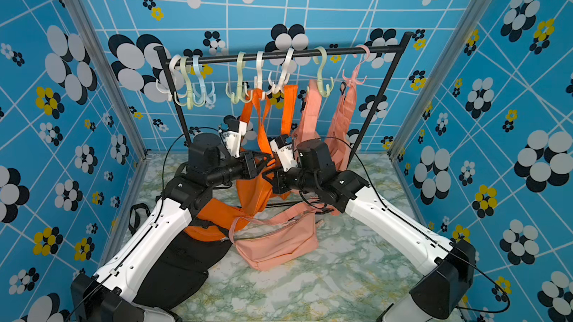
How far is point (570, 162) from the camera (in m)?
0.567
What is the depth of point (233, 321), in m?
0.790
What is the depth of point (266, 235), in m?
0.950
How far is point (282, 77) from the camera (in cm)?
72.0
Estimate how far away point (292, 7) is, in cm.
81.4
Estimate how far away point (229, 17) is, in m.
0.831
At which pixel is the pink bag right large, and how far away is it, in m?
(307, 131), 0.785 m
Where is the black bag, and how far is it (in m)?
(187, 263), 0.880 m
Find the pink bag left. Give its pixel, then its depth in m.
(262, 251), 0.876 m
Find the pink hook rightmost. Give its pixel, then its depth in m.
(355, 80), 0.748 m
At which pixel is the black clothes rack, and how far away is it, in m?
(160, 51), 0.618 m
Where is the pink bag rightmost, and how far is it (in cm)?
(339, 130), 87.2 cm
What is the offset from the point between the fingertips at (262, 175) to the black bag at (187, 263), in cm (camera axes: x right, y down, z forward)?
-24.8, 29.5, 11.9
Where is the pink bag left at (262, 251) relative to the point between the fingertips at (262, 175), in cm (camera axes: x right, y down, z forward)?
0.5, 25.2, 11.5
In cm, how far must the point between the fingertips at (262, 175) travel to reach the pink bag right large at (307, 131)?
19.2
